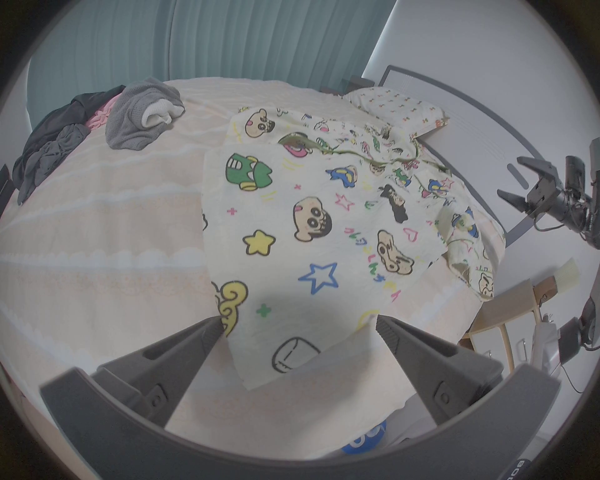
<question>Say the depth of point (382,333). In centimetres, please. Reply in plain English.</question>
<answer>Along the camera's viewing axis, point (382,333) is 8.4 cm out.</answer>
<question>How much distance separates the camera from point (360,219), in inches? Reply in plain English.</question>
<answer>Seen from the camera, point (360,219) lies at a depth of 6.2 in.</answer>
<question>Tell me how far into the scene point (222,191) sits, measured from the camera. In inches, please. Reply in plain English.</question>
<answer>The z-distance from the camera to point (222,191) is 5.4 in.</answer>
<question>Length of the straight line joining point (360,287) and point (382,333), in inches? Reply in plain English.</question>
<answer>Point (382,333) lies at a distance from point (360,287) of about 1.5 in.</answer>
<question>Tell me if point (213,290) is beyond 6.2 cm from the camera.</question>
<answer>Yes.</answer>
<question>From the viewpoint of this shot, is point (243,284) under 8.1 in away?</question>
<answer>Yes.</answer>
